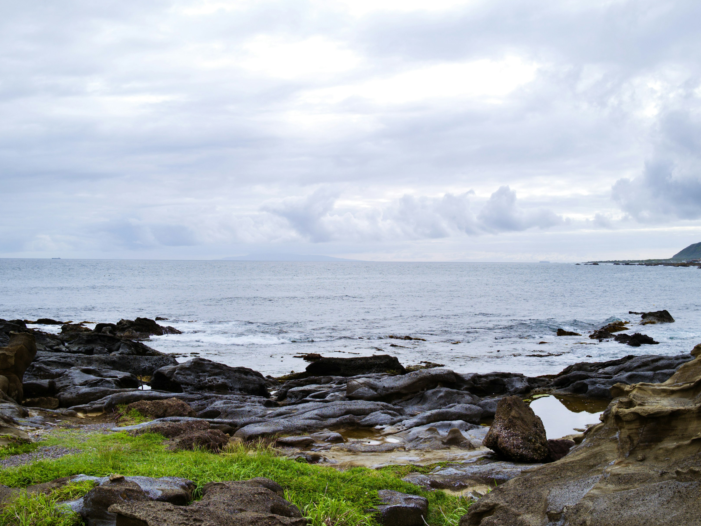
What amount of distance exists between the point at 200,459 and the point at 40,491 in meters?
2.54

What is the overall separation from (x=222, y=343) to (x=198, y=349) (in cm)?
302

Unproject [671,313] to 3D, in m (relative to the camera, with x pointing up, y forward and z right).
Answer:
(-5.36, 55.09, 33.47)

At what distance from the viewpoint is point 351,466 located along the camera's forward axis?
1060 centimetres

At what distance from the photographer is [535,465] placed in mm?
10061

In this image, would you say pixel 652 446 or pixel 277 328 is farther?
pixel 277 328

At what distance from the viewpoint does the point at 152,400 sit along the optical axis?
17.1 metres

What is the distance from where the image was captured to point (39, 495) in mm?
6662

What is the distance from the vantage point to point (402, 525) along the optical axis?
7139mm

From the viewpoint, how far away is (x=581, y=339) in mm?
38952

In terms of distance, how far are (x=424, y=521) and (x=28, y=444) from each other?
7.60 m

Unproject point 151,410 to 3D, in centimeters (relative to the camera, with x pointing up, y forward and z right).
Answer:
(-437, 1583, -587)

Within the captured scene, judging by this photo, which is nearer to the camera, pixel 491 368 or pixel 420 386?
pixel 420 386

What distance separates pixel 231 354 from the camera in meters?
32.6

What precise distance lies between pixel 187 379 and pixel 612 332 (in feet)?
111

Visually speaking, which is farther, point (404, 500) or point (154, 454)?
point (154, 454)

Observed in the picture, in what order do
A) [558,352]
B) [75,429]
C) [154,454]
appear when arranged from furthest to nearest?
[558,352] > [75,429] > [154,454]

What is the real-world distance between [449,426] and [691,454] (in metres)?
9.30

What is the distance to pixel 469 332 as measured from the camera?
140 feet

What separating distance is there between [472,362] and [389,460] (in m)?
19.5

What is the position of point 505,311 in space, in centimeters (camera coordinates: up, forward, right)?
(-541, 5886, 1717)

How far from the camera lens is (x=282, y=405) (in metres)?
19.4

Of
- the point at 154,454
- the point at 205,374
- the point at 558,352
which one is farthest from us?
the point at 558,352
